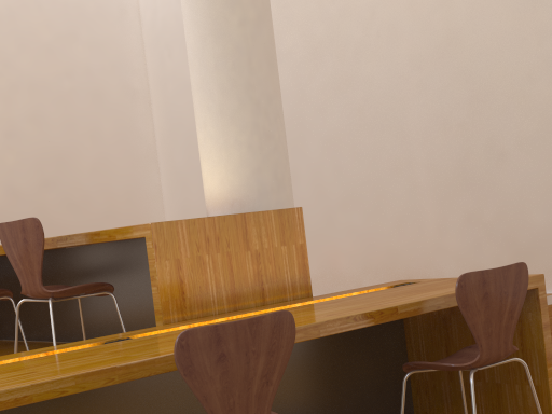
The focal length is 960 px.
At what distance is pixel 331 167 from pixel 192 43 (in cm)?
207

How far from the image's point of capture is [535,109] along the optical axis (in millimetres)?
5188

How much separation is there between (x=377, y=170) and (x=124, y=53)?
2.77m

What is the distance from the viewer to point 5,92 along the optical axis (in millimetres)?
7136

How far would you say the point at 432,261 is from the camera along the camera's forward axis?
5.80 meters

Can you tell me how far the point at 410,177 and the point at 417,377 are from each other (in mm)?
1915

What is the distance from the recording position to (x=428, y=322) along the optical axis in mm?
4166

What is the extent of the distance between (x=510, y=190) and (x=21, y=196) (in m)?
3.67

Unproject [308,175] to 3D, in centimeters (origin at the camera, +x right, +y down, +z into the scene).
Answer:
(23, -22, 658)

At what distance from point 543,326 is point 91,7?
5115mm

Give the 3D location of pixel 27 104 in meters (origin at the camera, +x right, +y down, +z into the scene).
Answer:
(-1.87, -0.77, 7.24)

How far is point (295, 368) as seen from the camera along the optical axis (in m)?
3.84

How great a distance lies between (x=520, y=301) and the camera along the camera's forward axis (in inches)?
128

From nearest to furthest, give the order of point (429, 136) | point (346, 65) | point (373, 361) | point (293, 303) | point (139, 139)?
1. point (293, 303)
2. point (373, 361)
3. point (429, 136)
4. point (346, 65)
5. point (139, 139)

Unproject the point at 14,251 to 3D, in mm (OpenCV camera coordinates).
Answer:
(-1071, 184, 3907)

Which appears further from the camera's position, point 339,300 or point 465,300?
point 339,300

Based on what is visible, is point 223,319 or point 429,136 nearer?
point 223,319

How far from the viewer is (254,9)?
4511 millimetres

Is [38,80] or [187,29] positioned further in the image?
[38,80]

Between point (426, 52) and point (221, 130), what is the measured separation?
70.4 inches

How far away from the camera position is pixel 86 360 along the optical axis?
2.67 m

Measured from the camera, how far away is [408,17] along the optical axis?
5.81m

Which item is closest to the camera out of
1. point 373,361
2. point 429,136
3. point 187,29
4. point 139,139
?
point 373,361
